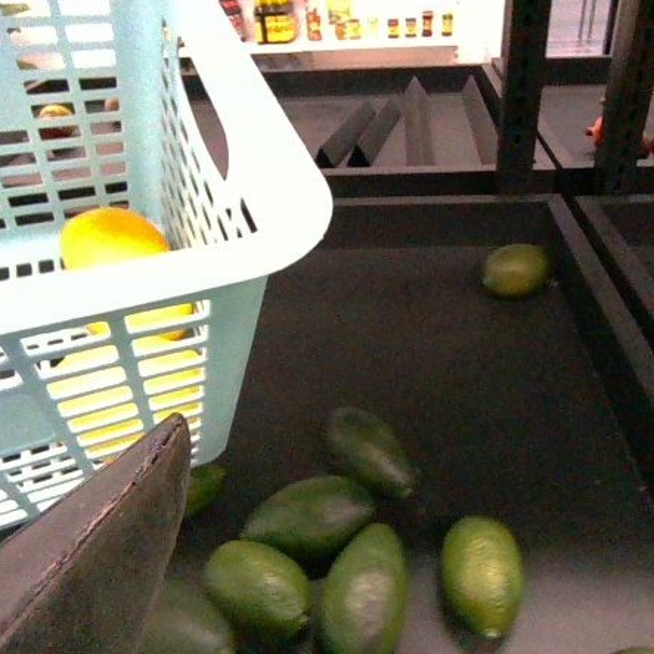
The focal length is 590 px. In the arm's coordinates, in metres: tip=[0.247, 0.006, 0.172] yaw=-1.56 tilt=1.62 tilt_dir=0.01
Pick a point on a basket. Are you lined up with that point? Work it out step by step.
Basket: at (46, 33)
Going straight down, the gripper lands: below the image
Gap right in the image ≈ -0.206 m
Gap up in the image ≈ 0.300 m
Image right, in the arm's axes = (cos(yaw), sin(yaw)) = (cos(-1.56), sin(-1.56)) = (0.011, -1.000)
Image up, in the arm's axes = (-sin(yaw), cos(yaw)) = (1.000, 0.011)
Move = gap right · image right + gap up · image up = -0.206 · (0.011, -1.000) + 0.300 · (1.000, 0.011) = (0.298, 0.209) m
Target = tip + move = (0.247, 0.006) + (0.298, 0.209) = (0.545, 0.215) m
Length of the move = √(0.298² + 0.209²) = 0.364 m
Lined up (within 0.02 m)? 0.364 ≥ 0.02, so no
